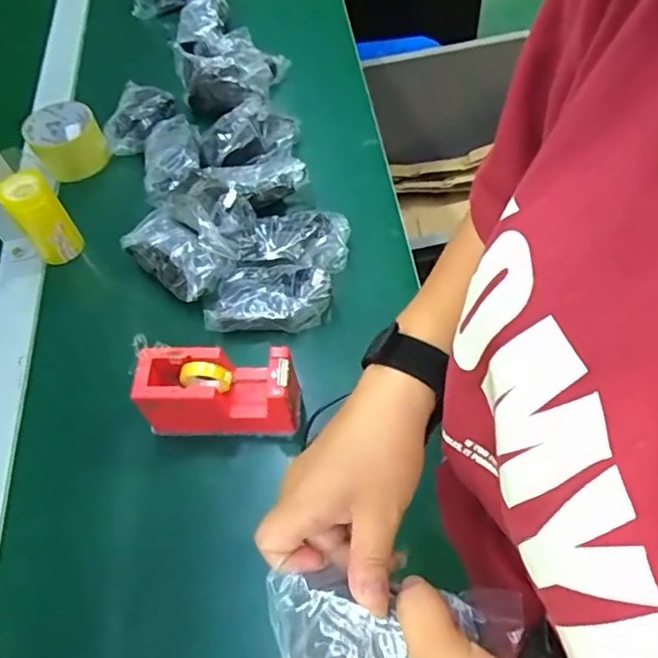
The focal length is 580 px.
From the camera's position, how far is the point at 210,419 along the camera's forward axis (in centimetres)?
51.2

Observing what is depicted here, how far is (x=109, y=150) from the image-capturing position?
0.719m

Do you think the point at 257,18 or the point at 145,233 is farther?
the point at 257,18

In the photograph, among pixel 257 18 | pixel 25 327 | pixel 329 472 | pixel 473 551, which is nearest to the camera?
pixel 329 472

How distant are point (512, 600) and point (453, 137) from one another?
37.64 inches

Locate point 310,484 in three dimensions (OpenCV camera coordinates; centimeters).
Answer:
(-0.9, 7.8, 29.0)

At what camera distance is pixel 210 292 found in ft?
1.937

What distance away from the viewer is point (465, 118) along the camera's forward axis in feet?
3.517

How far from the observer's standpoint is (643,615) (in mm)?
165

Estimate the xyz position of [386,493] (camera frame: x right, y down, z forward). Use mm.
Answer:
(29, 83, 289)

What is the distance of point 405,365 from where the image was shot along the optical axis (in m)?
0.305

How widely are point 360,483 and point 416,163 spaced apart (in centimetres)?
91.5

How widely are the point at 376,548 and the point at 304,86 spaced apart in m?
1.235

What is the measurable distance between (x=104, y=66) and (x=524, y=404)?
107.1 cm

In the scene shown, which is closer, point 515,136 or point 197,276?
point 515,136

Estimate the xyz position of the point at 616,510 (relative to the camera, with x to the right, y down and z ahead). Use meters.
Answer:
(0.090, 0.057, 0.179)

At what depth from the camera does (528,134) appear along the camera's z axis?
11.66 inches

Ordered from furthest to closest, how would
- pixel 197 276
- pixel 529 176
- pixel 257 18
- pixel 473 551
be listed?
pixel 257 18
pixel 197 276
pixel 473 551
pixel 529 176

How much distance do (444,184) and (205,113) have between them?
17.35 inches

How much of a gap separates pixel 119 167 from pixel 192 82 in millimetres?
145

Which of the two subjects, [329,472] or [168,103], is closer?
[329,472]

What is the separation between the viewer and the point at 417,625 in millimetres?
262

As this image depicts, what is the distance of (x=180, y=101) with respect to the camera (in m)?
0.765
